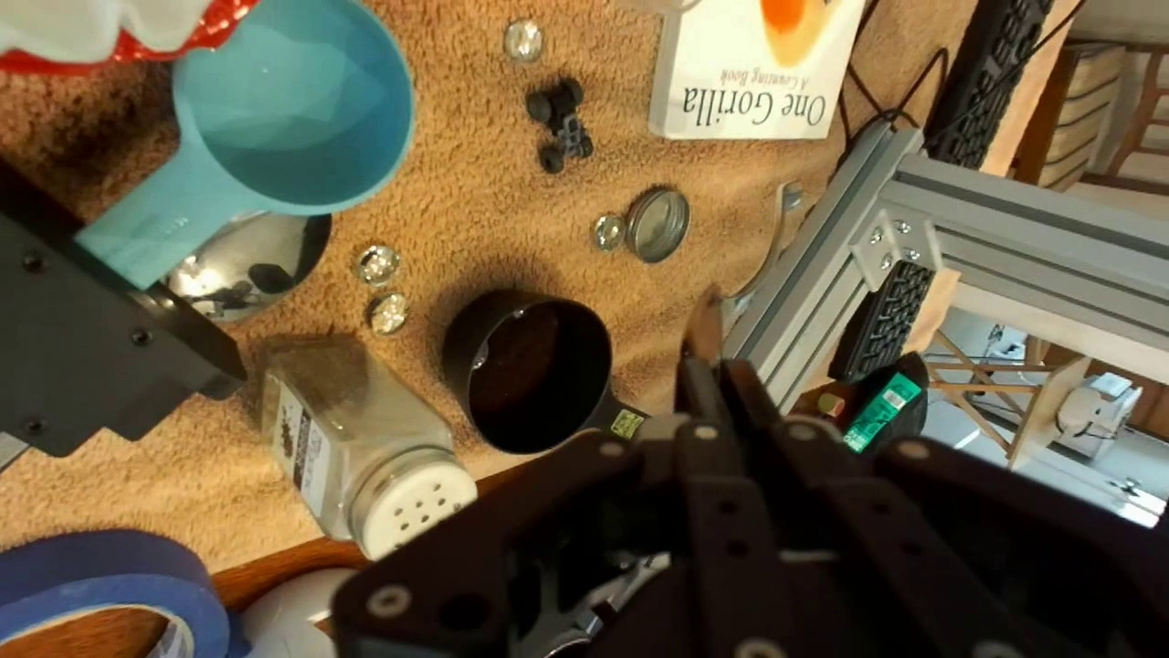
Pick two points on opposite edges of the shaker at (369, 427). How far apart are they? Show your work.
True size ≈ 5.3 cm
Opposite edges: (289, 477), (419, 397)
Size in pixels = √((419 - 289)² + (477 - 397)²) = 153 px
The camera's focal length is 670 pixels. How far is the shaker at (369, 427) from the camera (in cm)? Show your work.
Depth = focal length × true size / size in pixels = 670 × 5.3 / 153 = 23.2 cm
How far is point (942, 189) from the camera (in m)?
0.458
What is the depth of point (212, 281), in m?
0.225
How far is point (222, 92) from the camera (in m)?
0.214
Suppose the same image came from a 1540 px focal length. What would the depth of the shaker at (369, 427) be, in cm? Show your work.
Depth = focal length × true size / size in pixels = 1540 × 5.3 / 153 = 53.3 cm
